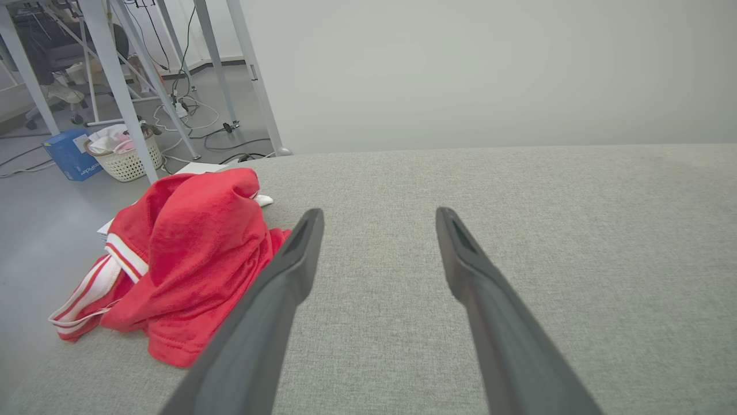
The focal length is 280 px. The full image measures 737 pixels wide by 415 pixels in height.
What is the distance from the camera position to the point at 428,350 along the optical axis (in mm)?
210

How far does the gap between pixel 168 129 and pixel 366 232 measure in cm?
183.2

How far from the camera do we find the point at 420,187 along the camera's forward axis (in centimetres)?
36.2

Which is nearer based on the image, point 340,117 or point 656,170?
point 656,170

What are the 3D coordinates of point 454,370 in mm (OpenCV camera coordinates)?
(62, 123, 198)

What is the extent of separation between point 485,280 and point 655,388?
8.54 inches

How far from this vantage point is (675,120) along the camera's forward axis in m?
0.575

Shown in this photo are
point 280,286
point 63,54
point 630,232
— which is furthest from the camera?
point 63,54

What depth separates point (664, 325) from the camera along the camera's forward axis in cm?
20.2

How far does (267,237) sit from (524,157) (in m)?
0.370

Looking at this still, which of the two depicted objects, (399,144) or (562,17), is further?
(399,144)

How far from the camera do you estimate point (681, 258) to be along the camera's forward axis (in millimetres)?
243

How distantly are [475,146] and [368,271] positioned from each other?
524 mm

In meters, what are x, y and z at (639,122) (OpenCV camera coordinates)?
(0.594, -0.165, 0.589)

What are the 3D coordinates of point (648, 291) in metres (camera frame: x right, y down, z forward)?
(0.234, 0.078, 0.223)

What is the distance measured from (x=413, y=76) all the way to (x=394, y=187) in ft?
1.130

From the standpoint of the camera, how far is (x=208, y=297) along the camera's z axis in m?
0.226

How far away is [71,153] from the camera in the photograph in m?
1.193

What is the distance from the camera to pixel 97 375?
21.8 centimetres

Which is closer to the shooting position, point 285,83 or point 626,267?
point 626,267

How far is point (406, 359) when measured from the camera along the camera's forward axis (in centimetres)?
20.7

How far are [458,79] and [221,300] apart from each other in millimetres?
583

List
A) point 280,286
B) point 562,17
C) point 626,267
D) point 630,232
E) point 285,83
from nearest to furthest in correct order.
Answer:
point 280,286 < point 626,267 < point 630,232 < point 562,17 < point 285,83
